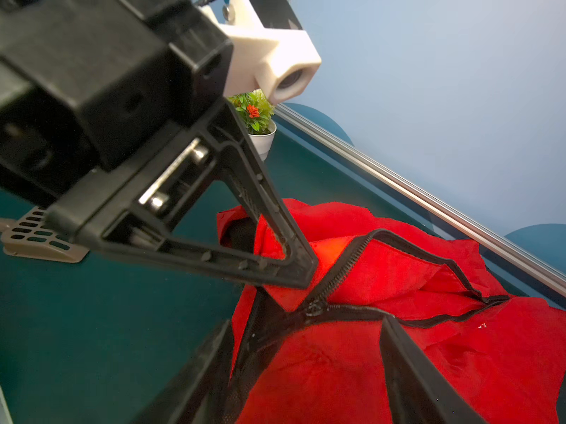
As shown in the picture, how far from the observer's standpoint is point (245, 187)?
0.113 m

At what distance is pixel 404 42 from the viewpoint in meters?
0.503

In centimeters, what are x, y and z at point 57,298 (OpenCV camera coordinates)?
(-28.4, 10.2, 33.5)

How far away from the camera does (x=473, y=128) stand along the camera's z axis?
485mm

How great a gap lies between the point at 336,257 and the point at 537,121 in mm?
588

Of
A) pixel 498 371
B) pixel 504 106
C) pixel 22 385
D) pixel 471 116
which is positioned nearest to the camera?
pixel 22 385

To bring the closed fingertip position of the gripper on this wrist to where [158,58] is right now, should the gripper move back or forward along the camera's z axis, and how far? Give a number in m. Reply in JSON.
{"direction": "back", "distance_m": 0.036}

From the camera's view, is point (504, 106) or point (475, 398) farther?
point (504, 106)

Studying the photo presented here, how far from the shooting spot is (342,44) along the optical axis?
59.6cm

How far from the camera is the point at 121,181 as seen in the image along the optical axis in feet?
0.250

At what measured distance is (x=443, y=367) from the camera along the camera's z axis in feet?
0.934

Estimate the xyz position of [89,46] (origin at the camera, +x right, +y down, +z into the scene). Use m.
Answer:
(-0.041, -0.033, 0.052)

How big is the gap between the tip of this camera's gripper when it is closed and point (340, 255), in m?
0.040

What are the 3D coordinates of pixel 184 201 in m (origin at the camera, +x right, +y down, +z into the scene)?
(-0.036, -0.004, 0.091)

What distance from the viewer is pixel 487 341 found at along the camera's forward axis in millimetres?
339

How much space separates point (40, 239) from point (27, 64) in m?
0.433

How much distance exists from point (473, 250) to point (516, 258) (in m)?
0.097

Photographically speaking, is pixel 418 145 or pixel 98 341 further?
pixel 418 145

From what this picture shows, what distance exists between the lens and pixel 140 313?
0.343 meters

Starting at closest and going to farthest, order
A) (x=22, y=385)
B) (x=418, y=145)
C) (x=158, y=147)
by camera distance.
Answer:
(x=158, y=147) < (x=22, y=385) < (x=418, y=145)

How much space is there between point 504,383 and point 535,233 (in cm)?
36.4

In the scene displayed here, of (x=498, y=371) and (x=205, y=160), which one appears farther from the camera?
(x=498, y=371)

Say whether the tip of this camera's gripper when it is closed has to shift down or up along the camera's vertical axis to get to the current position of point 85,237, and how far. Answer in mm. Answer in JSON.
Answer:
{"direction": "up", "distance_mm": 37}

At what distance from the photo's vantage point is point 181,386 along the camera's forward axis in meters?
0.068

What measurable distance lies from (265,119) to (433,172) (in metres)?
0.437

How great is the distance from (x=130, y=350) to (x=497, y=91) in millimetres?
737

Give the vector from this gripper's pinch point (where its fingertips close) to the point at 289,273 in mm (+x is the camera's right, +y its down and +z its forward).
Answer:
(-3, -18, 14)
